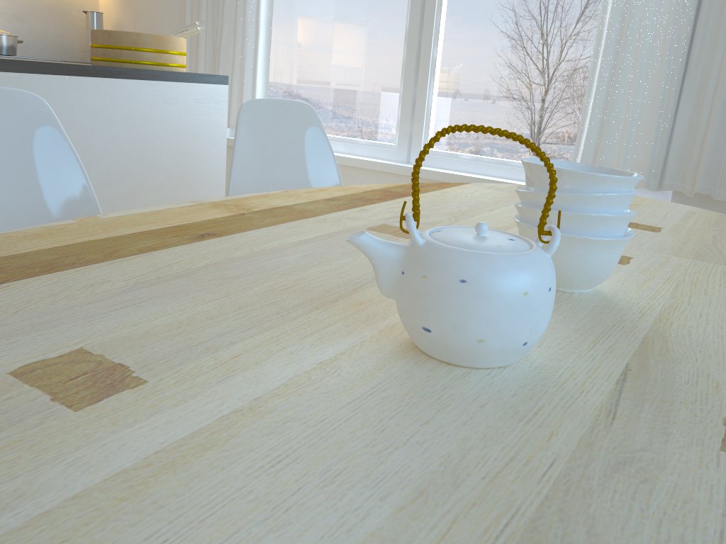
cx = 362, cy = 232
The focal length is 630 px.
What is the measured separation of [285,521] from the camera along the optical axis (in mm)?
347

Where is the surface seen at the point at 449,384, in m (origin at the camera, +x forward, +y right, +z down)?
(0.53, 0.07, 0.13)

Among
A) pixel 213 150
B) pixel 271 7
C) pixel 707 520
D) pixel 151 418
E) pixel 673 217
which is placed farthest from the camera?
pixel 271 7

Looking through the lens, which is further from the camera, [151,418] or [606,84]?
[606,84]

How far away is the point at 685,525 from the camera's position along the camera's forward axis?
0.37 m

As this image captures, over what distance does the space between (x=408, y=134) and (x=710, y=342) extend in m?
2.91

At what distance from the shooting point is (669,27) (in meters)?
2.56

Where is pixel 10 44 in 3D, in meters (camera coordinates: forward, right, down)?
(3.95, -2.22, -1.18)

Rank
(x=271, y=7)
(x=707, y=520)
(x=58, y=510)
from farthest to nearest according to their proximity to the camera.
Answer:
(x=271, y=7) > (x=707, y=520) > (x=58, y=510)

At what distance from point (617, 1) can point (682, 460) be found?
2675 mm

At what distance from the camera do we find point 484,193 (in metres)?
1.53

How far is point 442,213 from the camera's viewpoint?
1.24 m

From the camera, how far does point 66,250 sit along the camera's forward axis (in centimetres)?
81

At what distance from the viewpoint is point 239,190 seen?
5.80 feet

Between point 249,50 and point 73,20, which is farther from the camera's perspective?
point 73,20

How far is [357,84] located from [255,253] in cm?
295

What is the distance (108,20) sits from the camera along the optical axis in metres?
4.66

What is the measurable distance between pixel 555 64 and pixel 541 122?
283mm

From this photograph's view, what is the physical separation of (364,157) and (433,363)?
3133mm

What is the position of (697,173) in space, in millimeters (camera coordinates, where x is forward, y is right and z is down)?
(2600, 1388, -243)

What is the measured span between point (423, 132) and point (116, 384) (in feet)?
10.1

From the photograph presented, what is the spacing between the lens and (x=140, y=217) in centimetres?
101

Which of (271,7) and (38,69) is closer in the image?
(38,69)
